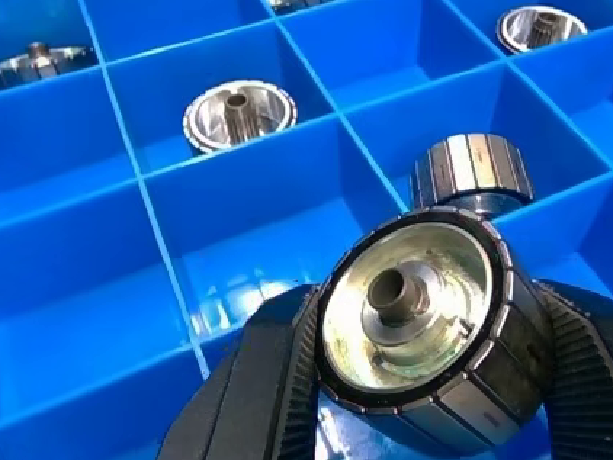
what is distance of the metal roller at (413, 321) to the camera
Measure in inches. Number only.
3.2
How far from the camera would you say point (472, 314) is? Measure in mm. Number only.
78
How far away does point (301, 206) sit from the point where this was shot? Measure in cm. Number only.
18.1
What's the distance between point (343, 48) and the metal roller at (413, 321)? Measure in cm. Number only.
14.9
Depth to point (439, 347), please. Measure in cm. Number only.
7.8
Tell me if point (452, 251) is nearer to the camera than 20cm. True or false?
True.
